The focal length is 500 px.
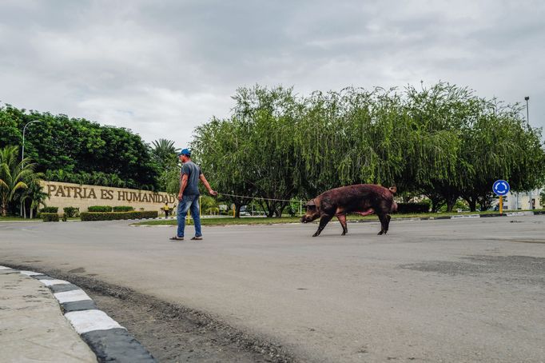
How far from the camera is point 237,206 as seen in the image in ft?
116

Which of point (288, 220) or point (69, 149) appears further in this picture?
point (69, 149)

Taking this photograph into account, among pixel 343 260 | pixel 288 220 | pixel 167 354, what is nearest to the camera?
pixel 167 354

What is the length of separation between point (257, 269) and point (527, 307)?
288 centimetres

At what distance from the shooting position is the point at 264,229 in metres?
16.7

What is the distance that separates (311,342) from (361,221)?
2184 centimetres

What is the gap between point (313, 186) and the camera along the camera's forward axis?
30.6 m

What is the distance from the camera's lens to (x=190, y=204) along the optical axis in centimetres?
1089

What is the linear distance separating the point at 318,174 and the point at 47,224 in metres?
15.3

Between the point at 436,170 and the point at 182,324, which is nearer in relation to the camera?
the point at 182,324

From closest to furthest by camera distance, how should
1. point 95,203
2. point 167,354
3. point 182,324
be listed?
1. point 167,354
2. point 182,324
3. point 95,203

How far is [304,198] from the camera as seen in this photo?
1340 inches

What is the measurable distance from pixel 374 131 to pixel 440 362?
28.1m

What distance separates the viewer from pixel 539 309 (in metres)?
3.18

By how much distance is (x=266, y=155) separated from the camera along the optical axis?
30.3 metres

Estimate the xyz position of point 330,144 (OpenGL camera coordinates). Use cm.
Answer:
(340, 218, -2930)

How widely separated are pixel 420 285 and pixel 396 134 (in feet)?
88.2

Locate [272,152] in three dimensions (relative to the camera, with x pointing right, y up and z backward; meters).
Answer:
(-0.02, 1.78, -30.42)

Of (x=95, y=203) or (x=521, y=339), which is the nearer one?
(x=521, y=339)

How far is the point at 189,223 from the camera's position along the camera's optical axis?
23922 mm

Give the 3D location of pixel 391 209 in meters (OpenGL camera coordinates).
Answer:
(2.82, -0.67, -11.75)

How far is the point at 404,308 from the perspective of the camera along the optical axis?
10.8 feet

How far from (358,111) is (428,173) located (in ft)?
20.0
